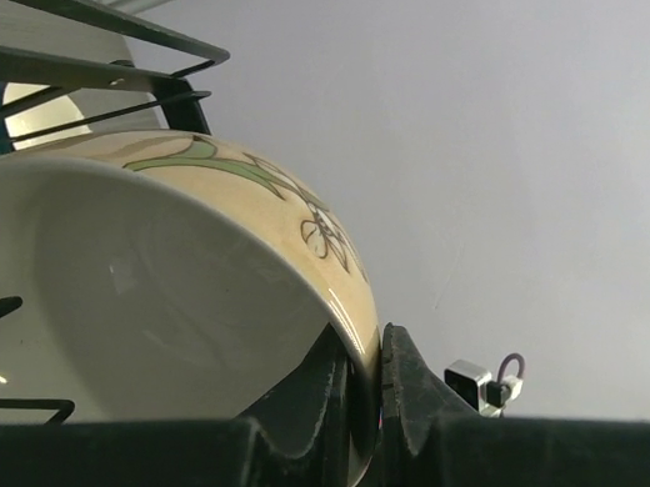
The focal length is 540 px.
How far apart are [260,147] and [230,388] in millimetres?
702

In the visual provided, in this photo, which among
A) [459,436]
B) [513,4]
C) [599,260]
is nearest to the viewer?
[459,436]

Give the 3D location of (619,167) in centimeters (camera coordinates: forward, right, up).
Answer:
(79.9, 45.4, 11.7)

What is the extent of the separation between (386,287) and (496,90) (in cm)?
35.2

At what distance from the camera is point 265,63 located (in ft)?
2.663

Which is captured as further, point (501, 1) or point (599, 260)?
point (599, 260)

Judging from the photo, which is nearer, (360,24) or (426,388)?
(426,388)

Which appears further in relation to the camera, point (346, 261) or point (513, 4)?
point (513, 4)

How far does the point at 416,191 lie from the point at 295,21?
30.5 cm

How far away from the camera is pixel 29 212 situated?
14.8 cm

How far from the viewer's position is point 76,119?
0.515m

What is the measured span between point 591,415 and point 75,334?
3.194 feet

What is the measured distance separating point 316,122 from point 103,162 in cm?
73.8

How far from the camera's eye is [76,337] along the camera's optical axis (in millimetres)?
172

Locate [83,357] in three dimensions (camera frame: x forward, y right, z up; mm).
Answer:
(174, -75, -36)

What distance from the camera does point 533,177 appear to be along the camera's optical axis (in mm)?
818

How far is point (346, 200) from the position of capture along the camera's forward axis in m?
0.857

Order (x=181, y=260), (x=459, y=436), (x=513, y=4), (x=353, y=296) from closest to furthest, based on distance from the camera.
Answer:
(x=459, y=436) < (x=353, y=296) < (x=181, y=260) < (x=513, y=4)

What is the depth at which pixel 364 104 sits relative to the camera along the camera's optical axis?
0.813m

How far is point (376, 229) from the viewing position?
0.865 metres

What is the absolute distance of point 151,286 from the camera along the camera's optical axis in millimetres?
172

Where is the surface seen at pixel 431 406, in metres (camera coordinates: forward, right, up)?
(0.082, 0.017, -0.025)

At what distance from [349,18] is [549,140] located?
34.7 cm
